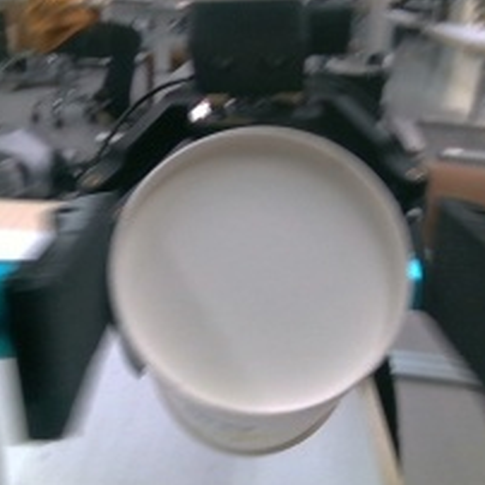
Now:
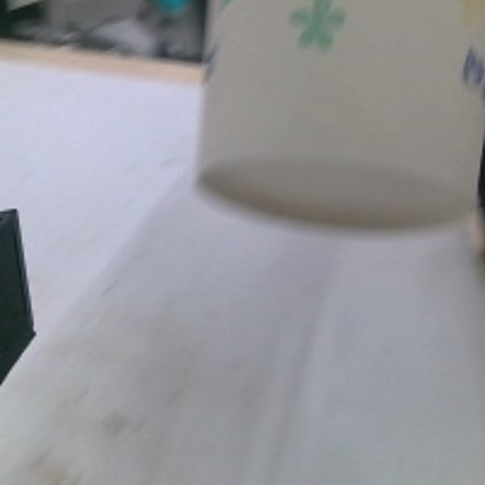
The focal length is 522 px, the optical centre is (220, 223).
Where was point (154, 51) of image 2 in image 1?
[49, 162]
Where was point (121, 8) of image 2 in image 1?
[12, 114]
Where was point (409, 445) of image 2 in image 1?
out of view
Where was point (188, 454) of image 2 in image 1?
out of view
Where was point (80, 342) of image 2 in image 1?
out of view
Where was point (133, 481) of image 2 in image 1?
out of view
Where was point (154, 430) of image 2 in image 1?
out of view
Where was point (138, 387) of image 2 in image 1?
out of view
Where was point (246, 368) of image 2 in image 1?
out of view
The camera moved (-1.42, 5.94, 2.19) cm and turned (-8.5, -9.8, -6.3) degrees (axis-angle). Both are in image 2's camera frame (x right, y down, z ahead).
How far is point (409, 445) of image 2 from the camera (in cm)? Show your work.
In image 1: out of view, so can't triangulate
Depth by eye ≈ 21.0 cm
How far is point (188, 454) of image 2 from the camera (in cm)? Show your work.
In image 1: out of view, so can't triangulate
Depth by eye ≈ 20.2 cm
